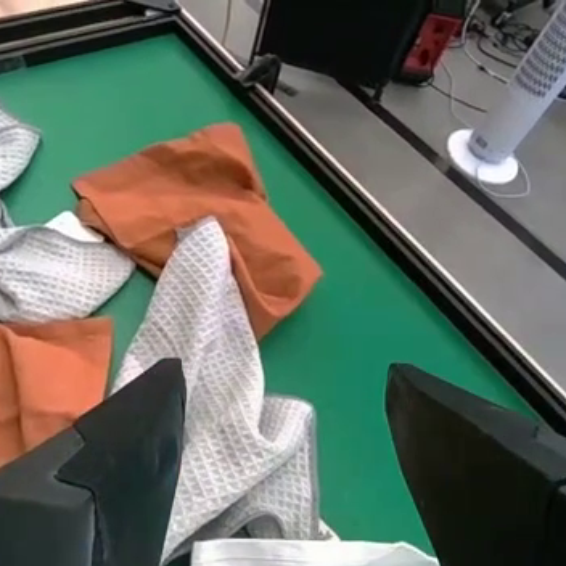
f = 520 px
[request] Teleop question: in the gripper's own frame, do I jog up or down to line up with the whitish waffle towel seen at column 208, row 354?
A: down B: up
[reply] A: down
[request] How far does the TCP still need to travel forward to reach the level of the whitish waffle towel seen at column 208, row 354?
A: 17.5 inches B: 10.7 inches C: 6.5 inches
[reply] B: 10.7 inches
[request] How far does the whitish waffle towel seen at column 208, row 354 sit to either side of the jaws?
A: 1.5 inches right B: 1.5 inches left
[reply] B: 1.5 inches left
